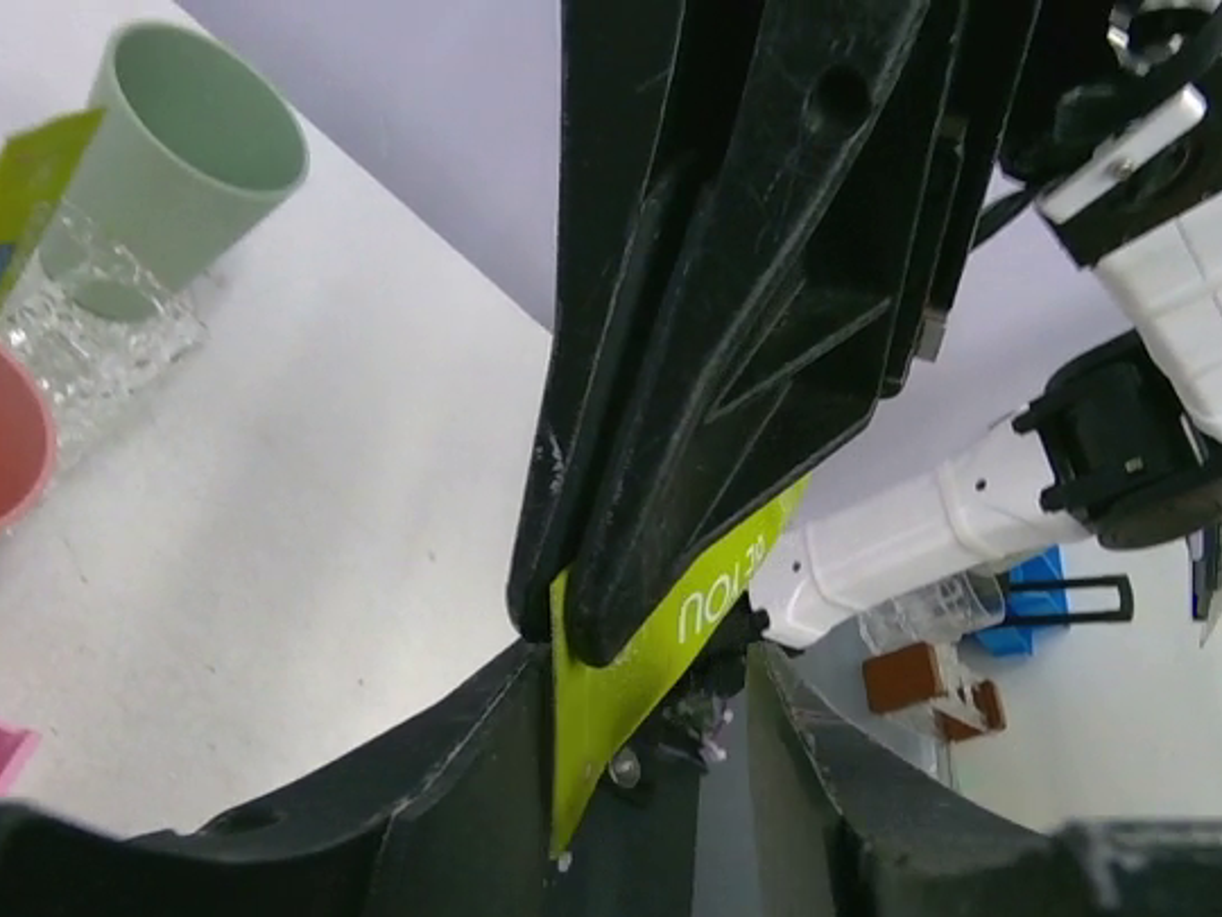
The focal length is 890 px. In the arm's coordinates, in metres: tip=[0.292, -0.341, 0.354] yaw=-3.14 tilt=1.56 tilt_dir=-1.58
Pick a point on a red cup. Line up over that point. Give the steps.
Red cup: pixel (10, 435)
Going straight down, the gripper lands at: (651, 655)
Error right in the picture: about -0.092 m
Error up in the picture: about 0.130 m
Picture right, in the arm's axes = (cos(yaw), sin(yaw)) = (cos(-3.14), sin(-3.14)) = (-1.000, -0.002)
Picture up, in the arm's axes = (-sin(yaw), cos(yaw)) = (0.002, -1.000)
Move = error right * picture right + error up * picture up = -0.092 * (-1.000, -0.002) + 0.130 * (0.002, -1.000) = (0.092, -0.130) m
Goal = tip + move = (0.292, -0.341) + (0.092, -0.130) = (0.384, -0.471) m
Length of the move = sqrt(0.092^2 + (-0.130)^2) = 0.159 m
Lined up already (within 0.02 m)? 0.159 >= 0.02, so no
